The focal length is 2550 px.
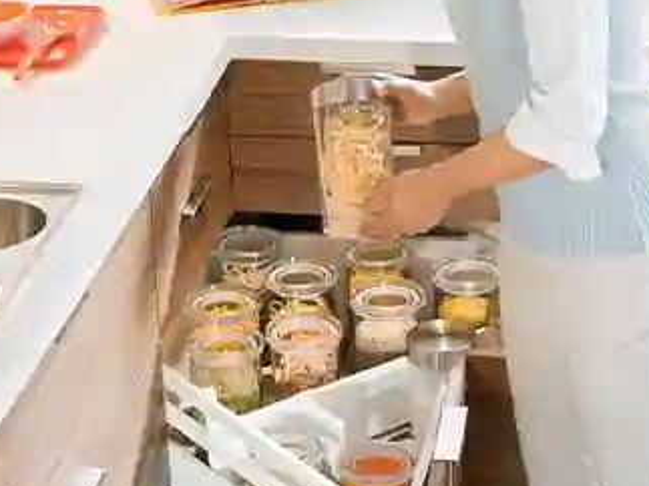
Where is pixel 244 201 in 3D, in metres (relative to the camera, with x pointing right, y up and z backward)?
(-0.11, 0.06, -3.42)

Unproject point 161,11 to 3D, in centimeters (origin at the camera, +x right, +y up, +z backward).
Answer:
(-21, 30, -335)

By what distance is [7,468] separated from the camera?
95.0 inches

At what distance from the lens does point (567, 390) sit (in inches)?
109

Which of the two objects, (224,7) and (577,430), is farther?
(224,7)

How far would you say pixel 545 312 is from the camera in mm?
2744

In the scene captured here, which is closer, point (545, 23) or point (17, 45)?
point (545, 23)

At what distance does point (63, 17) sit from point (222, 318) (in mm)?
497

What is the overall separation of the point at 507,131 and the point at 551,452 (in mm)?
436

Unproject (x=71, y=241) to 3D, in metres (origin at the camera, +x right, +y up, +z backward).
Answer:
(-0.26, 0.00, -2.67)

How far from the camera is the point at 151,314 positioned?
297 cm

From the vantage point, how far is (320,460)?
2.95 meters

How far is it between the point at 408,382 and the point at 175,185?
0.37 m

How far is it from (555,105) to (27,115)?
756mm

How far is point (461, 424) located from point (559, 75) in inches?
20.4

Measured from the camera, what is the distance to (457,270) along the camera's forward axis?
10.7 feet

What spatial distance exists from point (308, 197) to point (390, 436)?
455 millimetres

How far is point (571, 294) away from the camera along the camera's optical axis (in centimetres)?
271

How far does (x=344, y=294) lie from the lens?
10.9ft

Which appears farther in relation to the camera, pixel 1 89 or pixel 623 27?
pixel 1 89

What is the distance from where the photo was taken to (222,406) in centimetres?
289
